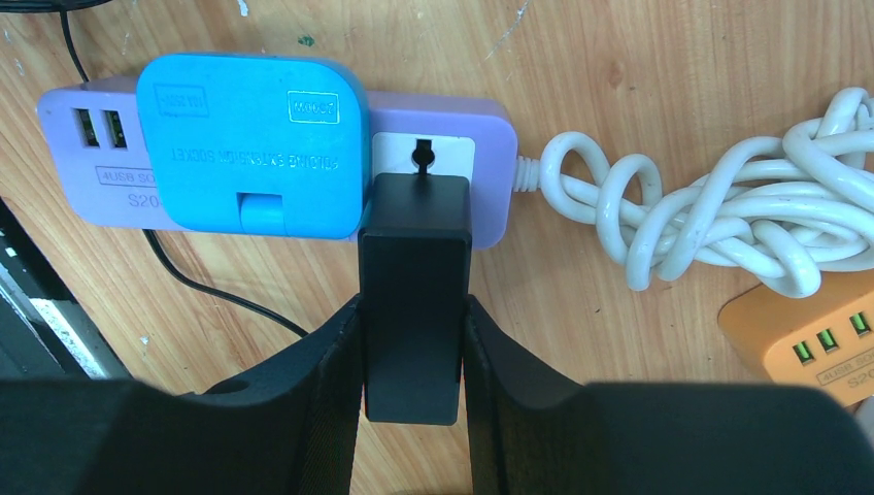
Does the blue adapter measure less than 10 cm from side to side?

yes

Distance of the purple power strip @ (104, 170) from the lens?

15.4 cm

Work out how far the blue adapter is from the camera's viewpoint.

12.7 cm

